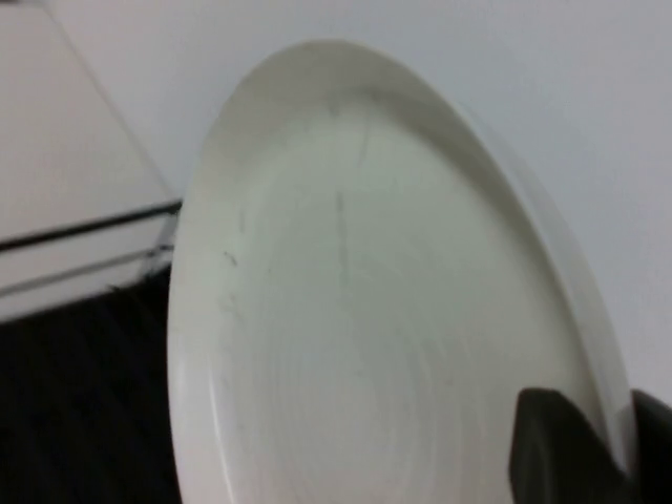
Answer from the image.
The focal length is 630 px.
The spot at pixel (277, 353) lies at roughly 22.0 cm from the camera.
The z-distance from the camera to the spot at pixel (373, 240) is 19.0 cm.
The distance between the lens and the spot at pixel (105, 374) is 45.3 cm.
The spot at pixel (330, 173) and the spot at pixel (100, 200) differ in depth, and the closer of them is the spot at pixel (330, 173).
Relative to the camera, the spot at pixel (142, 378) sits at a depth of 46.3 cm.
The camera is separated from the spot at pixel (361, 308) by 19.6 cm.
The distance of the spot at pixel (100, 200) from the spot at pixel (361, 308) is about 37.8 cm.
